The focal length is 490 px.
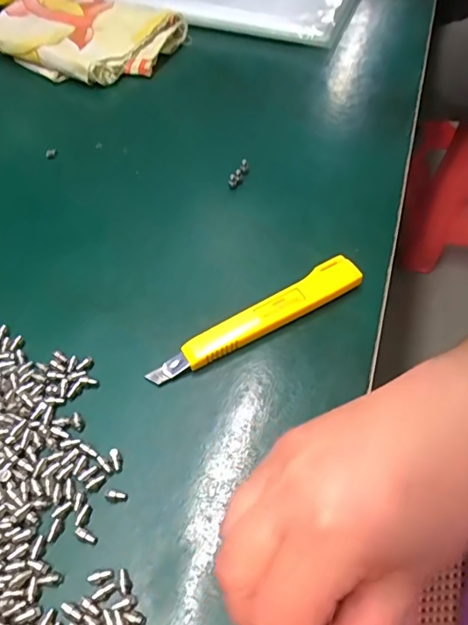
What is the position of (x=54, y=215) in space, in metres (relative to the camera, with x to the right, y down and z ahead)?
(-0.129, -0.070, 0.355)

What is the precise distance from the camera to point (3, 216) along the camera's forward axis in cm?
35.3

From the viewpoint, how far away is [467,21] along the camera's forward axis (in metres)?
0.879

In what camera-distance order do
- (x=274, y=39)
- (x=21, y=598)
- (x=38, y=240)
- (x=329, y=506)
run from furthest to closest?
1. (x=274, y=39)
2. (x=38, y=240)
3. (x=21, y=598)
4. (x=329, y=506)

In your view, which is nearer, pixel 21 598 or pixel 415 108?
pixel 21 598

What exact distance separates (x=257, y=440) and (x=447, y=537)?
100 millimetres

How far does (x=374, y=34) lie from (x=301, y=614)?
0.503 m

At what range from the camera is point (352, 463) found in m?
0.170

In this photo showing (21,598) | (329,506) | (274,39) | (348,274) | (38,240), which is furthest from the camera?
(274,39)

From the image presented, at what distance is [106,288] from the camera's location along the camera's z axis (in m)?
0.309

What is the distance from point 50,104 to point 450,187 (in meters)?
1.164

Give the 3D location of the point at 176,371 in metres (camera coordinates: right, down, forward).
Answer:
(-0.031, 0.032, 0.268)

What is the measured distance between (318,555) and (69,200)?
302 mm

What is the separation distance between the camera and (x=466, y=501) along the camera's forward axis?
0.574ft

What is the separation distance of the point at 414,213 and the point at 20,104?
1045 millimetres

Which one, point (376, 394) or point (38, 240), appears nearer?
point (376, 394)

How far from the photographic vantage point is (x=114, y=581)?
212 mm

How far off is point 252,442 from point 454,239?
122.4 centimetres

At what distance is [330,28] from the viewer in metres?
0.459

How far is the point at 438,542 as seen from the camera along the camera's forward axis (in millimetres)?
170

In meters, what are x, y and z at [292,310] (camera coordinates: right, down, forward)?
(0.033, -0.001, 0.280)

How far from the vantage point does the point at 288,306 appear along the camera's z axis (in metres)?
0.281
